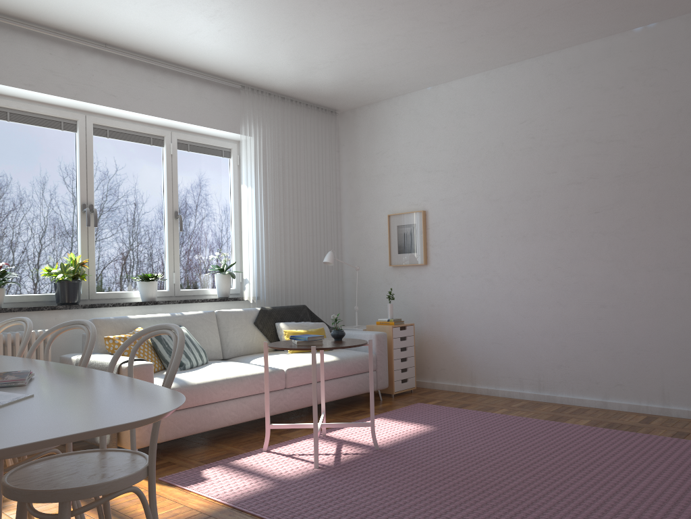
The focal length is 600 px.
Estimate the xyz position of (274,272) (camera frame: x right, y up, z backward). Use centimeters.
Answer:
(-67, -2, -573)

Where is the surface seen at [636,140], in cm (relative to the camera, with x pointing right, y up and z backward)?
(221, 98, -454)

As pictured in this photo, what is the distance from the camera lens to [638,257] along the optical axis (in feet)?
14.9

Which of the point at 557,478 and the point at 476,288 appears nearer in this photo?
the point at 557,478

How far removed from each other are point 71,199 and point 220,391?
201 centimetres

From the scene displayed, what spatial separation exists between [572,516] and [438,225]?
11.4 feet

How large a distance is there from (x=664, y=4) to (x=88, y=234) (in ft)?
14.9

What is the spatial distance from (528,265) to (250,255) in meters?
2.47

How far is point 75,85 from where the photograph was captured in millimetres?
4437

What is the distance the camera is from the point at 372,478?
3148 mm

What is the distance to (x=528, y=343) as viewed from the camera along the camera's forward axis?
5125 millimetres

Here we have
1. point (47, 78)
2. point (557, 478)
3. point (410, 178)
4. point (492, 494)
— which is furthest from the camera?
point (410, 178)

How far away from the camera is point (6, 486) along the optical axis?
1.62 metres

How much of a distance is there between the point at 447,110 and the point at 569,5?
1.66m

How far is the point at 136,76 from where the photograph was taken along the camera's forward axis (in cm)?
481

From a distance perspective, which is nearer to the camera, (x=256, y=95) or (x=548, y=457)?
(x=548, y=457)

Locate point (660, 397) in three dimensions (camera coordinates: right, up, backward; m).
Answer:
(2.34, -0.94, -4.43)

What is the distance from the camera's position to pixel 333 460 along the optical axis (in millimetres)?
3482

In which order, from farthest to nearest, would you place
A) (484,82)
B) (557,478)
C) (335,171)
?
(335,171)
(484,82)
(557,478)

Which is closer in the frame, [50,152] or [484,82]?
[50,152]

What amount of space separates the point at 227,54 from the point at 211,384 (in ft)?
8.72

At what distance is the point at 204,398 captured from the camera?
383 cm

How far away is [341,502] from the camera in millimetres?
2816
